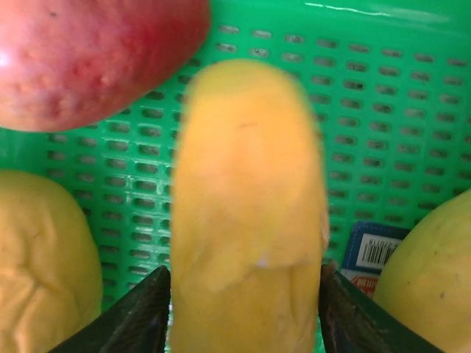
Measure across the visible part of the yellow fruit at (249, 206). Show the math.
True span: about 5.0 cm
Edges: (172, 205), (327, 207)
Span in the image = sqrt((327 - 172)^2 + (207 - 205)^2) = 155 px
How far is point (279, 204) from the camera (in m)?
0.084
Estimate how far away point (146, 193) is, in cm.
12.1
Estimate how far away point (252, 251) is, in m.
0.081
